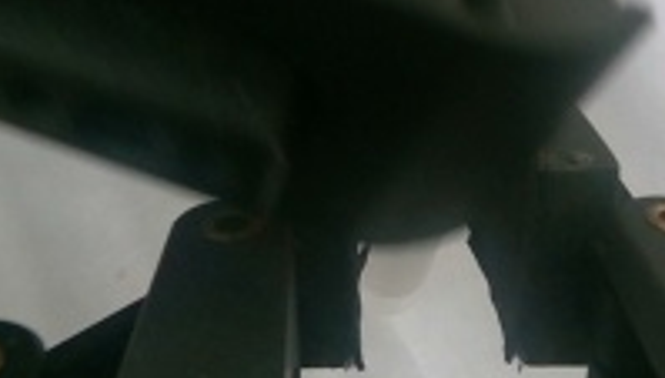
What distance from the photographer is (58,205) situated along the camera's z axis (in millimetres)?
206

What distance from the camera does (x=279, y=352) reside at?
0.191ft

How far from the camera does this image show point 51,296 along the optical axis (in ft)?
0.634

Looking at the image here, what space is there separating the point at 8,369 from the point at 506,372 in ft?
0.451

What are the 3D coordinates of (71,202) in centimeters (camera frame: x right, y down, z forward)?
(-7.2, 0.3, 20.6)

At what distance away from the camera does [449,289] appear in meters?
0.186

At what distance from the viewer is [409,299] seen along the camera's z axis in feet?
0.608

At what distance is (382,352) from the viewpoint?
0.180 m

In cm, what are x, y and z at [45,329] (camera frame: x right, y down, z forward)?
(-7.2, 3.5, 18.9)

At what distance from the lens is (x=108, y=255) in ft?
0.648

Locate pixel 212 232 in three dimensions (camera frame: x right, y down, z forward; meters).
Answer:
(-0.012, 0.004, 0.073)

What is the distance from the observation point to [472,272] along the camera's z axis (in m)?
0.188

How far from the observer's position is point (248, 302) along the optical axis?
64mm
